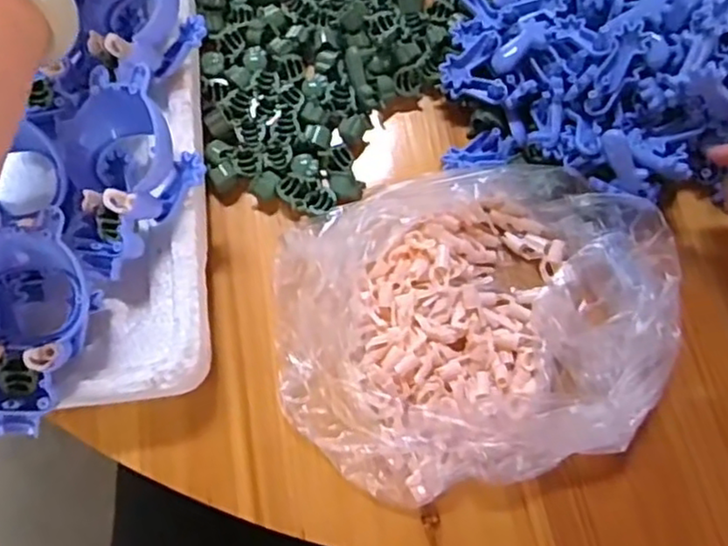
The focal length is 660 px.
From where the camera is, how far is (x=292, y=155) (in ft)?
1.27

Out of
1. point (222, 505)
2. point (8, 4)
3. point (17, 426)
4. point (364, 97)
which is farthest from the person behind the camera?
point (364, 97)

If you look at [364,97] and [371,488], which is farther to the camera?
[364,97]

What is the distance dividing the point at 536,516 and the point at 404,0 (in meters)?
0.31

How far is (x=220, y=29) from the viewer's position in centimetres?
41.2

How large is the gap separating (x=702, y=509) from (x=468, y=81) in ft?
0.87

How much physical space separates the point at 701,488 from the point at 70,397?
32.3 cm

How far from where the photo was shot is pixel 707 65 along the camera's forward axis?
34.1cm

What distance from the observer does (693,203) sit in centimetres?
38.8

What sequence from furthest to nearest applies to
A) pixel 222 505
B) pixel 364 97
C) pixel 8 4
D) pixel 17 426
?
1. pixel 364 97
2. pixel 222 505
3. pixel 17 426
4. pixel 8 4

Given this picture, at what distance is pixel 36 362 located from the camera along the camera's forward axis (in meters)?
0.30

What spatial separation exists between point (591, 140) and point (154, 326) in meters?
0.25

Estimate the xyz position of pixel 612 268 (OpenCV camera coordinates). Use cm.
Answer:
(13.4, -0.2, 35.8)

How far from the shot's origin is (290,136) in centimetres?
39.1

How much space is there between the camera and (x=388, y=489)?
335 millimetres

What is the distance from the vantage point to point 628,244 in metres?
0.35

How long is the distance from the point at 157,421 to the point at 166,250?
9.4 centimetres

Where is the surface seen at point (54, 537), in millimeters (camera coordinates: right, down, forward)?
(-497, 425, 1070)

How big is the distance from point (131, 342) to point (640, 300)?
26.0cm

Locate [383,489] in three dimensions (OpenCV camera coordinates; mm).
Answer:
(10, 109, 334)

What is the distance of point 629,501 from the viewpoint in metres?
0.34

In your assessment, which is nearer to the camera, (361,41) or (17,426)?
(17,426)

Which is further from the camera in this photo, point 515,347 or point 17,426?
point 515,347
